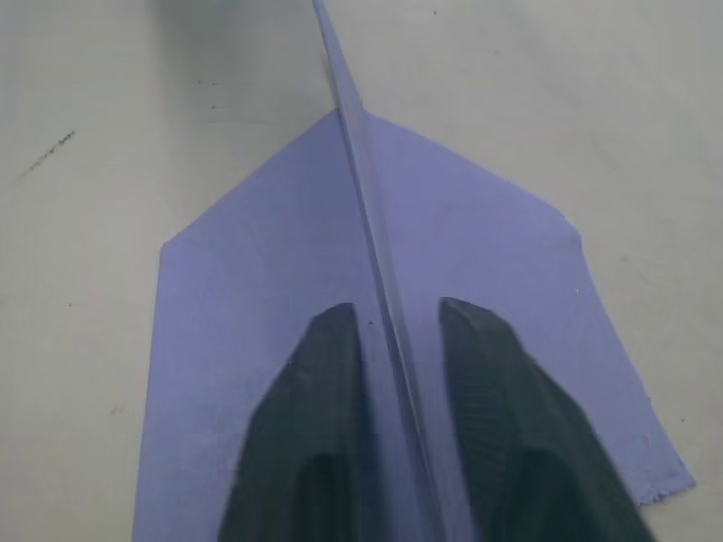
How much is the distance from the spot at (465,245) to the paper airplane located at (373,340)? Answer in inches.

1.4 inches

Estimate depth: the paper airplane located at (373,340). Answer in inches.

3.8 inches

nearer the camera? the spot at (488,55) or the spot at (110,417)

The spot at (110,417)

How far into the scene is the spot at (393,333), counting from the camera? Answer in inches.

3.8 inches

